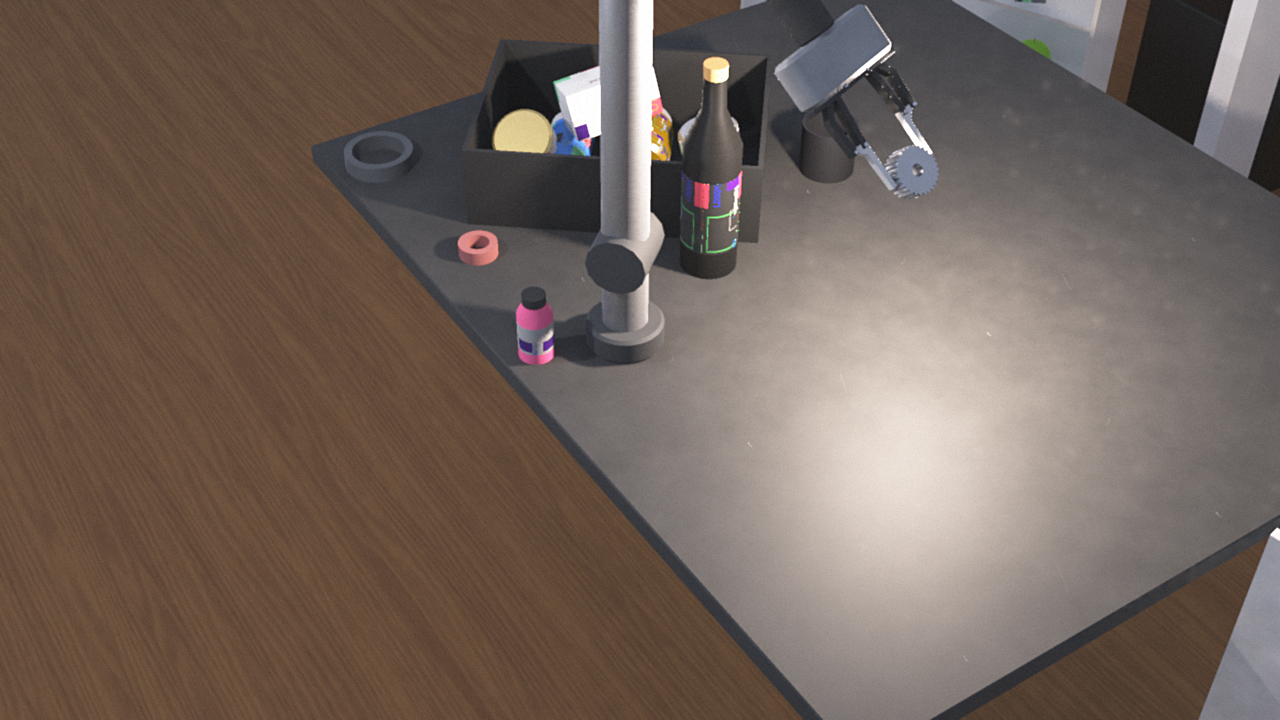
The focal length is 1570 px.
Q1. What's the depth to the bottle at column 535, row 327? [centimeters] Format: JSON
A1. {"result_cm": 190}

Q2. Estimate the distance between the camera and the gear at column 912, row 171. [centimeters] Format: JSON
A2. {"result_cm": 171}

Q3. What is the distance between the camera and pixel column 921, row 105? [centimeters] Format: JSON
A3. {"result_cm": 240}

Q4. Is pixel column 822, row 222 in front of pixel column 1034, row 460, as seen from the camera? Format: JSON
A4. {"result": false}

Q5. Which is the more distant of pixel column 1052, row 647 and pixel column 601, row 342? Format: JSON
A5. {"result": "pixel column 601, row 342"}

Q6. Give me the depth of pixel column 689, row 262. [centimeters] Format: JSON
A6. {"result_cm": 206}

Q7. i need the depth for pixel column 538, row 333
[centimeters] Format: JSON
A7. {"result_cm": 191}

